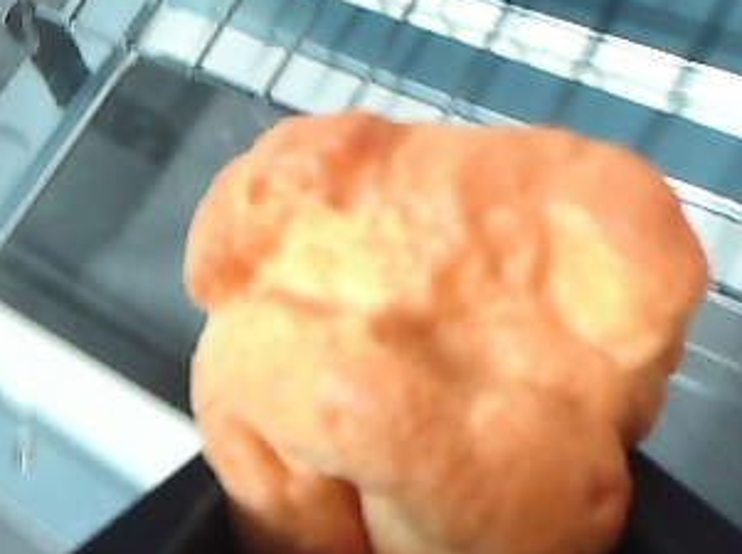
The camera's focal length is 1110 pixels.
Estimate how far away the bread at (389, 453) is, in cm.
10.1
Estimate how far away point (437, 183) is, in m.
0.10
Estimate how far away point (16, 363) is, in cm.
33.9
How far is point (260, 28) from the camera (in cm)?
33.7
